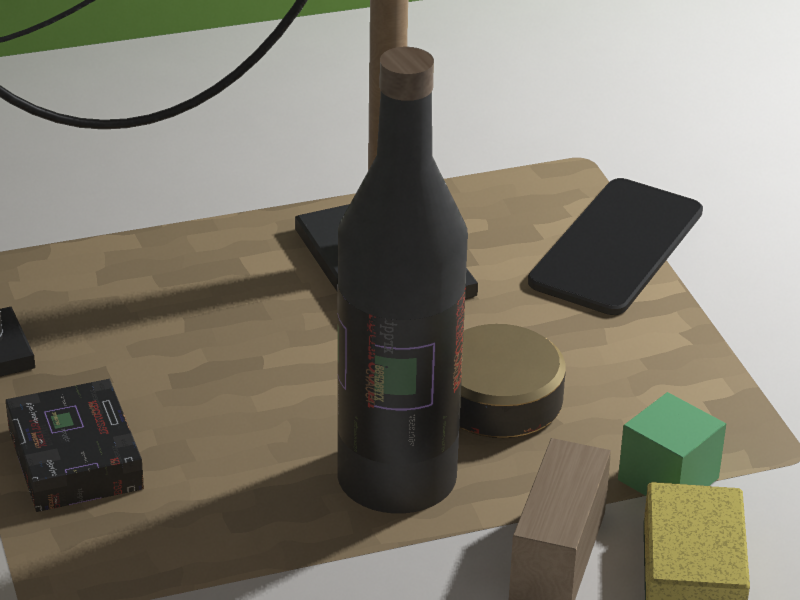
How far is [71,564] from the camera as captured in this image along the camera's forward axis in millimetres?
1322

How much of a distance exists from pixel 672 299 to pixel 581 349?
3.56 inches

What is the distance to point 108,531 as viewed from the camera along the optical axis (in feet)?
4.415

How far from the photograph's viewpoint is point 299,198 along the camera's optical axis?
164.6 cm

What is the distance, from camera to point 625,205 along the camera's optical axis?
1631mm

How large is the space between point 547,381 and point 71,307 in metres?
0.346

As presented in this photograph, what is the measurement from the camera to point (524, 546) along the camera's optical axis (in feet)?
4.185

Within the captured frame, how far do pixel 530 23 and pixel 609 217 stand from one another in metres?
0.308

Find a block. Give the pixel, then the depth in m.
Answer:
(559, 522), 1.283 m

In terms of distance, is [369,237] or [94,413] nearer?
[369,237]

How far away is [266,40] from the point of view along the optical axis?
1.432m

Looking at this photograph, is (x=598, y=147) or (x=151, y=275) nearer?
(x=151, y=275)

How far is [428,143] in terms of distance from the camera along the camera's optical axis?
1239 mm

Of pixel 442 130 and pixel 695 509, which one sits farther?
pixel 442 130

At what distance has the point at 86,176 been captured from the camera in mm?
1664

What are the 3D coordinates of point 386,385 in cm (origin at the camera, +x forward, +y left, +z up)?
(130.5, 0.8, -5.1)

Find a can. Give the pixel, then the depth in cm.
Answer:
[509, 381], 141.6 cm

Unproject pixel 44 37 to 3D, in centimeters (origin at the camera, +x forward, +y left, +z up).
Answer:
(180.8, 29.2, 21.6)

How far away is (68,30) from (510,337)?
0.555 m
